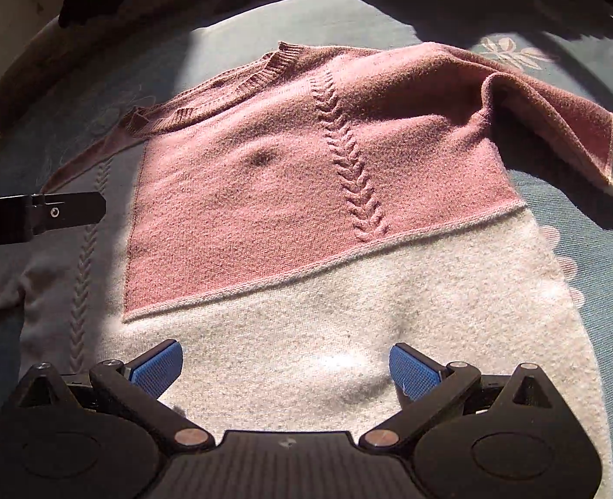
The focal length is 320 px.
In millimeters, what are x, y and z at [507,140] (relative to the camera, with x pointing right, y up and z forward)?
(157, 87, 206)

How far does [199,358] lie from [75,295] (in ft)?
0.47

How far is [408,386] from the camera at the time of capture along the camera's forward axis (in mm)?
112

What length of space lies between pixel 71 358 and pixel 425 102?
0.35 m

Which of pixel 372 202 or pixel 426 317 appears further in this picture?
pixel 372 202

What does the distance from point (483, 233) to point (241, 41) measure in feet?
1.31

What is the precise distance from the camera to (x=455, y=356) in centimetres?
14.9

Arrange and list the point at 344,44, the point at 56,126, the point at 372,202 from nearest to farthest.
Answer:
the point at 372,202 < the point at 344,44 < the point at 56,126

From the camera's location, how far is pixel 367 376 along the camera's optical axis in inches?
5.99

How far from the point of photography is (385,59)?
0.813ft

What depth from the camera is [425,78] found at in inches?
8.84

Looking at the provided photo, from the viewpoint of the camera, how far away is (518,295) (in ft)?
0.50

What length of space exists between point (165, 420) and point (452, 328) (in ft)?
0.48

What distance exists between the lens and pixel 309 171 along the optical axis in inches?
8.76

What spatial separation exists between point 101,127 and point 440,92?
42.1cm

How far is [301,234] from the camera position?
0.662 feet

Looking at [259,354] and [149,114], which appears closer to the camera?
[259,354]

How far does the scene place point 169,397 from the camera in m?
0.17

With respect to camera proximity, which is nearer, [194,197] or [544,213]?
[544,213]

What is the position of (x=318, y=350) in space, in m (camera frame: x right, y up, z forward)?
(0.007, -0.054, 0.166)

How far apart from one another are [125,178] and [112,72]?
15.87 inches

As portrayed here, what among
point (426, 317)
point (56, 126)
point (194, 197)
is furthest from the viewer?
point (56, 126)

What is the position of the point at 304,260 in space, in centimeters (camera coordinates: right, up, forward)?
(-0.1, -0.6, 19.2)
